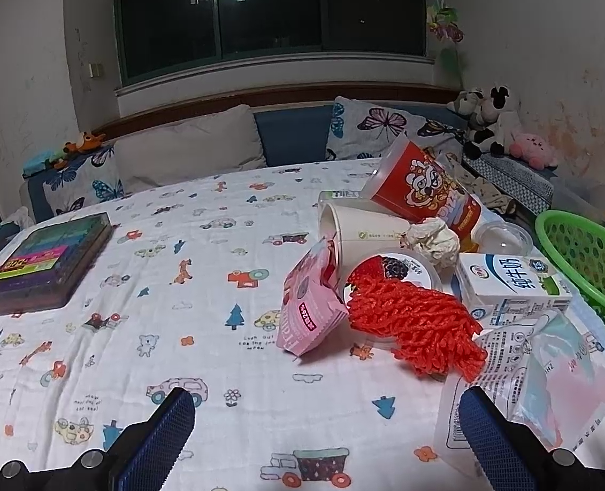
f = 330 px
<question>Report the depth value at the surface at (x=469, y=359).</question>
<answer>18.8 cm</answer>
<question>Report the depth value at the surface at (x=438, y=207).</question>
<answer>30.1 cm</answer>
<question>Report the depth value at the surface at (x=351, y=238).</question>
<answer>30.1 cm</answer>
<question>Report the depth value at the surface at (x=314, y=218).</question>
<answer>45.5 cm</answer>
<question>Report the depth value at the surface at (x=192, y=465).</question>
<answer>17.1 cm</answer>
